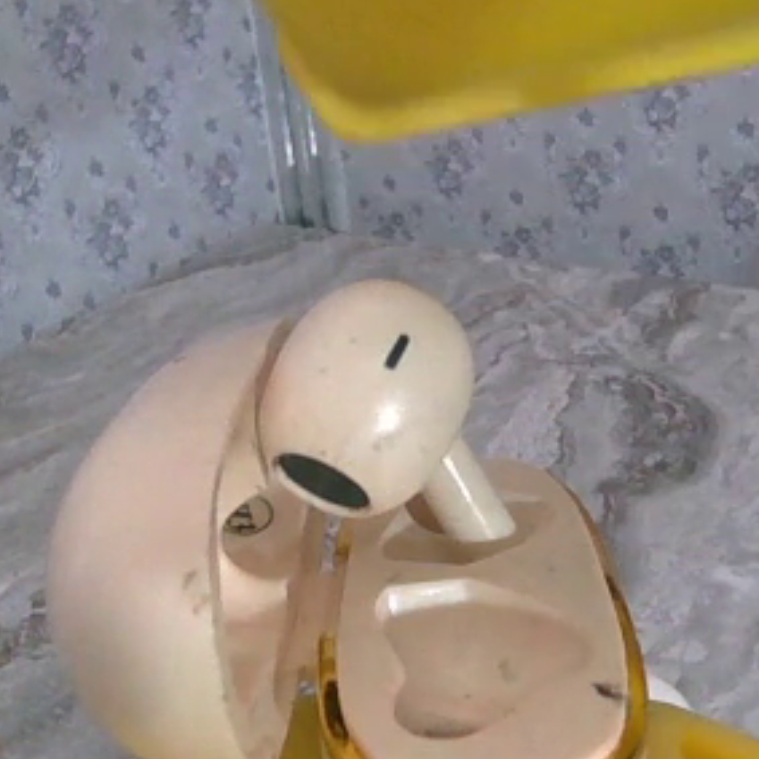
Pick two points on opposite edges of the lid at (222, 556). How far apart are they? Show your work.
Physical span ≈ 1.9 cm
Endpoints: (49, 578), (323, 544)
Span in pixels = √((323 - 49)² + (578 - 544)²) = 276 px
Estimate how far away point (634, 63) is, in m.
0.05
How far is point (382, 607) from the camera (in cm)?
7.7
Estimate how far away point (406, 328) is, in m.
0.08
